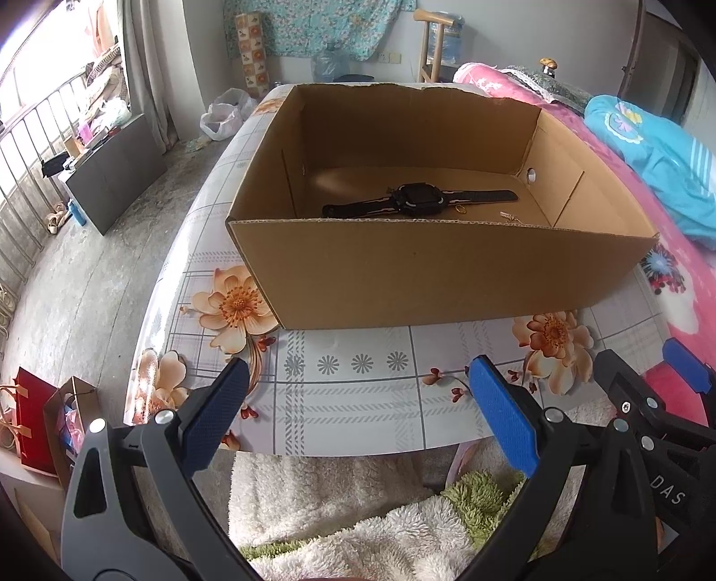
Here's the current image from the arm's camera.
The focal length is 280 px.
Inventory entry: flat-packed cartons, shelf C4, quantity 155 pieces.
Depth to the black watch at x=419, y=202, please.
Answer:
Depth: 25.6 centimetres.
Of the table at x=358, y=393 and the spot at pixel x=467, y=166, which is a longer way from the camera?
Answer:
The spot at pixel x=467, y=166 is farther.
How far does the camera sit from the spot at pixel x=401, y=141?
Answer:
Approximately 28.6 centimetres.
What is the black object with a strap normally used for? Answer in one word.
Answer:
Timekeeping
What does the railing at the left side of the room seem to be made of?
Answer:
The railing seems to be made of metal.
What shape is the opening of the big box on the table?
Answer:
The opening of the box is roughly rectangular.
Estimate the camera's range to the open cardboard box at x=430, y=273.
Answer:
Looks like 14.0 centimetres.
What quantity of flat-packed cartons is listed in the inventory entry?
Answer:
The inventory entry lists 155 pieces.
